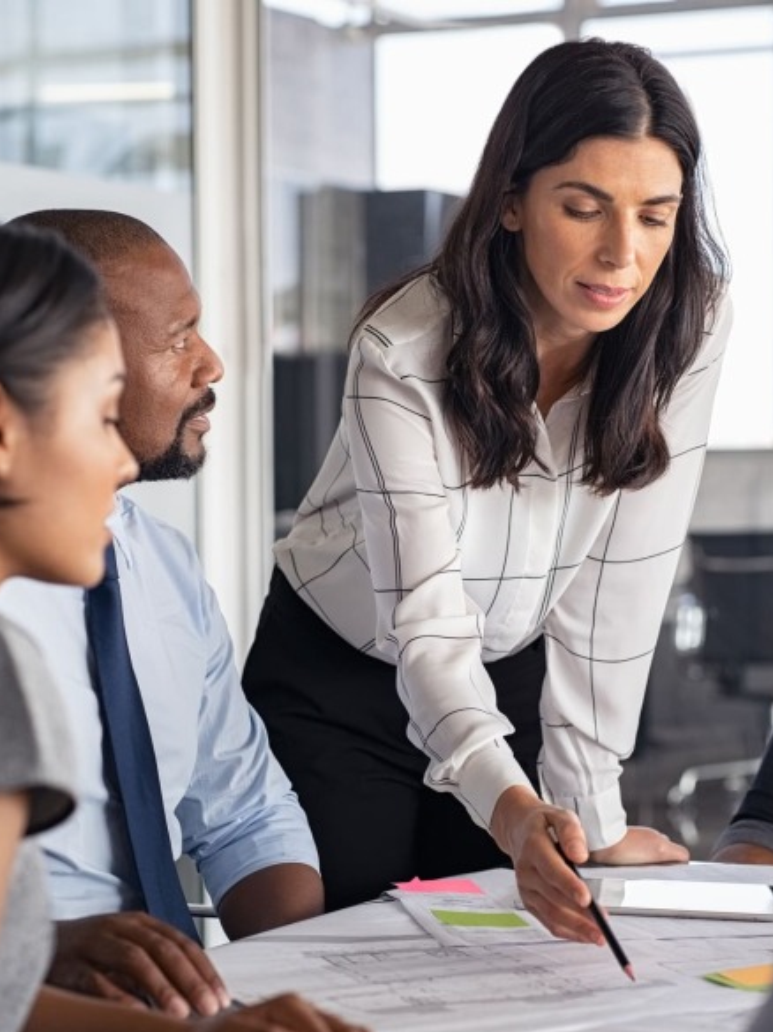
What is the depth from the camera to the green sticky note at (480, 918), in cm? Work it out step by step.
Edges: (436, 918), (525, 920)
Real size across the view ~ 8.4 cm
Apparent size = sqrt((525 - 436)**2 + (920 - 918)**2) = 89 px
Focal length ~ 1820 px
Depth = focal length * real size / apparent size = 1820 * 8.4 / 89 = 171.8 cm
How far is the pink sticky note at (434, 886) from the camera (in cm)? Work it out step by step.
Edges: (395, 884), (479, 885)
Real size across the view ~ 8.7 cm
Apparent size = sqrt((479 - 395)**2 + (885 - 884)**2) = 84 px
Depth = focal length * real size / apparent size = 1820 * 8.7 / 84 = 188.5 cm
